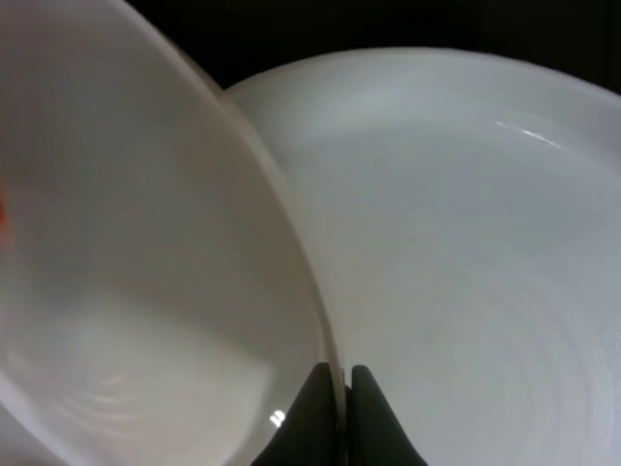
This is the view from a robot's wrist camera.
please estimate depth for the held plate at 124,259
Roughly is fine. 118 millimetres
The surface at 600,221: less than 38 millimetres from camera? No
what is distance of the surface at 157,290 to the camera
Roughly is fine. 118 millimetres
